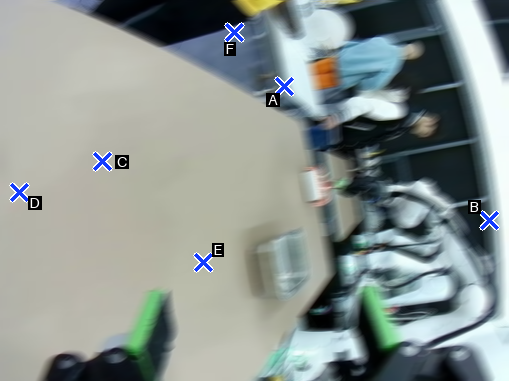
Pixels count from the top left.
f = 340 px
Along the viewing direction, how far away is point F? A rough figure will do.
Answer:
3260 mm
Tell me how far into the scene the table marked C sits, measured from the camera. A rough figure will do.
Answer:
359 mm
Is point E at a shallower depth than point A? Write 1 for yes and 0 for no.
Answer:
1
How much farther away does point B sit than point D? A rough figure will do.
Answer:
3395 mm
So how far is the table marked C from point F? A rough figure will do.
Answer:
3317 mm
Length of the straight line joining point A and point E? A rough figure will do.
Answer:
975 mm
